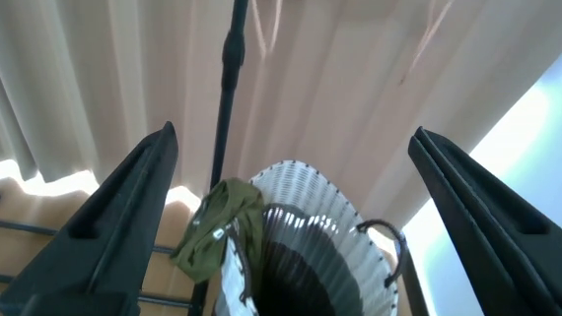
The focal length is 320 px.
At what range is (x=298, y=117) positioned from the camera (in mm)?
963

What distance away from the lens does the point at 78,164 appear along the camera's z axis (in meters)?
1.033

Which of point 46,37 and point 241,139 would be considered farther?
point 241,139

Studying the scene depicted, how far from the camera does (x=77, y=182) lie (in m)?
1.040

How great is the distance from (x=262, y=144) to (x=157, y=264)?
18.82 inches

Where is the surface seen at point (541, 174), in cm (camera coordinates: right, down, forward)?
(59.7, 3.8, 73.7)

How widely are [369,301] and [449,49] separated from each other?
24.00 inches

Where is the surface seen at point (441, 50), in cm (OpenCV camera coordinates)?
(39.0, -26.1, 77.6)

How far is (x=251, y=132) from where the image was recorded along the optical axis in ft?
3.237

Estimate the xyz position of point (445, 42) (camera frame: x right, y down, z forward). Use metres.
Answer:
(0.392, -0.275, 0.762)

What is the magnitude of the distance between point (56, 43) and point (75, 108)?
195 millimetres

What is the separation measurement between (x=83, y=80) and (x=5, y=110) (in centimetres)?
28.9

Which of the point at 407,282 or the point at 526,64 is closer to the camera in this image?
the point at 526,64

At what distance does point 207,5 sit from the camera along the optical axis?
703 millimetres

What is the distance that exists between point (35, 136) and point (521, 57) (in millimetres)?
1281

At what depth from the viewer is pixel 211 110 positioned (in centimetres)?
91.9

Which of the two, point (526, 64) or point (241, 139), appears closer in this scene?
point (526, 64)

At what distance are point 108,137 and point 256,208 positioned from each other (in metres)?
0.589

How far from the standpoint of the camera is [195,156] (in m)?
1.045

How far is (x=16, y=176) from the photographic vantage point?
0.996 metres

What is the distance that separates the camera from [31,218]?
3.056 feet
